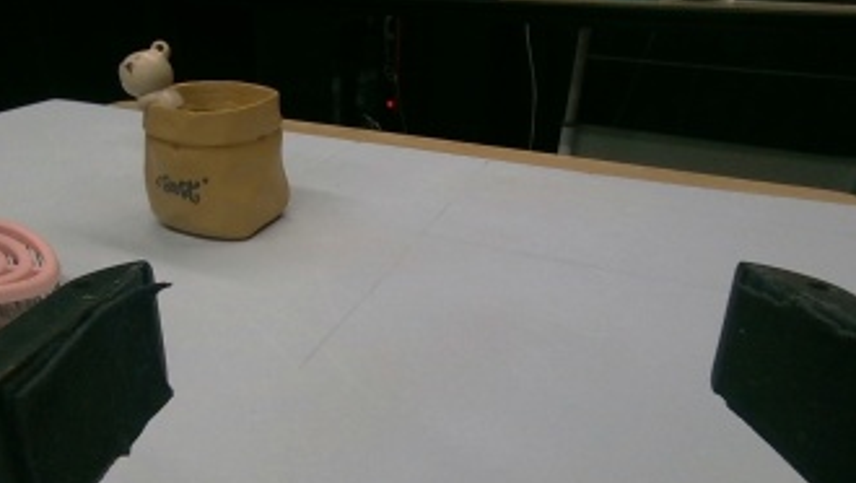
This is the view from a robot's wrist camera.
Query: How wide should I open the fingers to get around the tan pouch? Measure in cm.
Result: 7.7 cm
